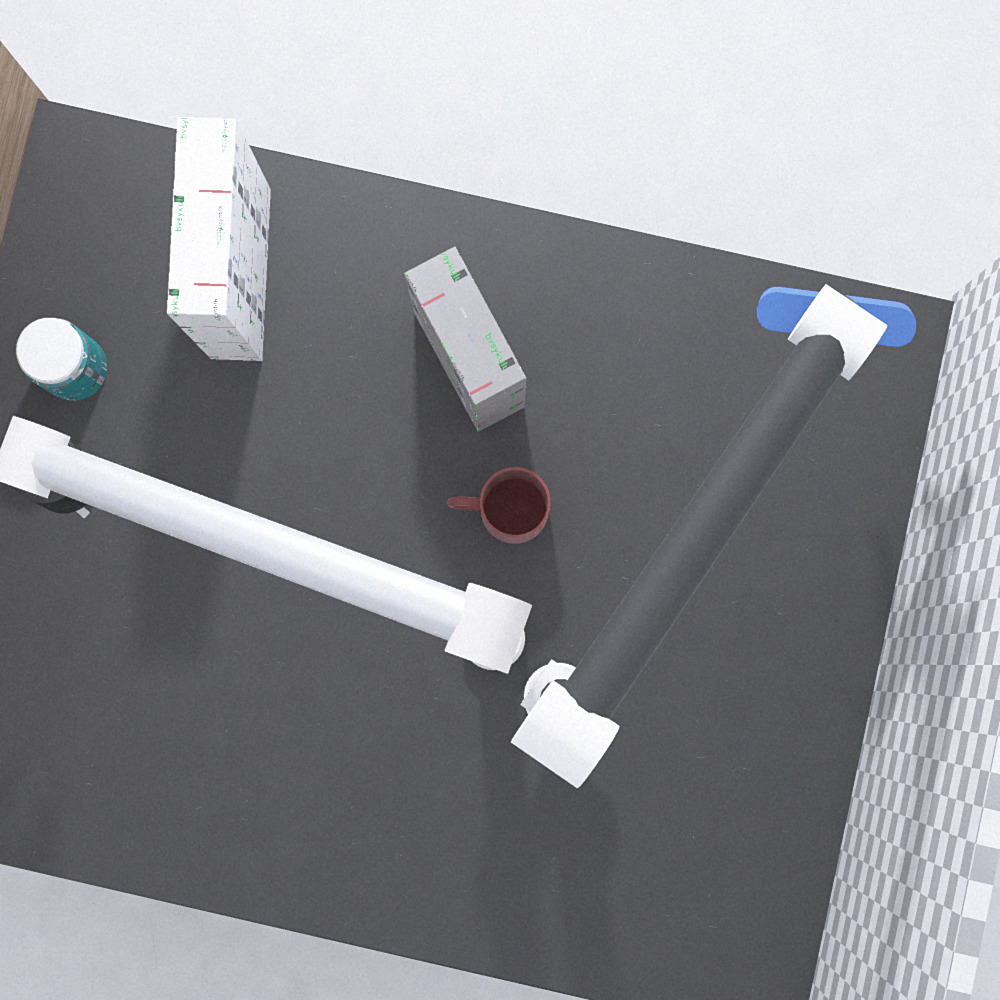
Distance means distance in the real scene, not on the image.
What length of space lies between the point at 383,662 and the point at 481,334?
41.6 centimetres

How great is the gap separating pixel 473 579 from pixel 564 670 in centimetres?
17.9

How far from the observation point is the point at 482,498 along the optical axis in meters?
2.03

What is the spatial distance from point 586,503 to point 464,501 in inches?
6.35

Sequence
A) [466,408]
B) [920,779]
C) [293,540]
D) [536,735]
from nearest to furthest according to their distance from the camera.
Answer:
[536,735], [293,540], [920,779], [466,408]

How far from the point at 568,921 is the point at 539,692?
28.8 cm

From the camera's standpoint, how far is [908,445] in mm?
2134

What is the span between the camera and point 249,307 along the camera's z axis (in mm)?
2026

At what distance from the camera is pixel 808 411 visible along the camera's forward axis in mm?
1589

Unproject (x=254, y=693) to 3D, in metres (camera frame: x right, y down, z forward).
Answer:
(-0.276, 0.217, 2.112)

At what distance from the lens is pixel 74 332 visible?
79.58 inches

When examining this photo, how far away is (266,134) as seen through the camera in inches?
109.79

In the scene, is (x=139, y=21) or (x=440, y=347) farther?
(x=139, y=21)

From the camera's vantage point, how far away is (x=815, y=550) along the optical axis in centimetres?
212.4

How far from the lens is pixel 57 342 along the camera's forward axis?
2.02 metres

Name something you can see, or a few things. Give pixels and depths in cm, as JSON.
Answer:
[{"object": "jar", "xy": [61, 359], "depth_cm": 201.8}]

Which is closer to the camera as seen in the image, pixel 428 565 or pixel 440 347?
pixel 440 347

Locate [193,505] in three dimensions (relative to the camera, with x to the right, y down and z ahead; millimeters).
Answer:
(-258, 5, 1582)
